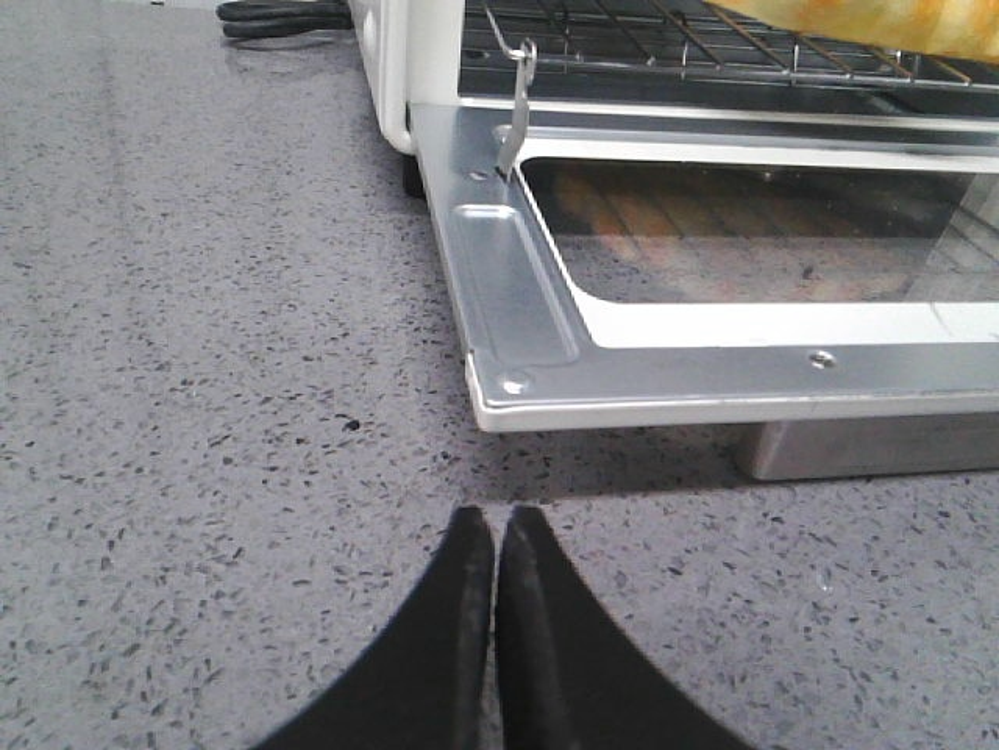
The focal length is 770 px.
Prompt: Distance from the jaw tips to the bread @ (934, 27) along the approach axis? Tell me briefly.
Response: Something like 0.194 m.

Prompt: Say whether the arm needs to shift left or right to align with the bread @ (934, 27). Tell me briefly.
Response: Right, no doubt.

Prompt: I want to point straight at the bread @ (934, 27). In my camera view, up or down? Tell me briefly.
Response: Should be up.

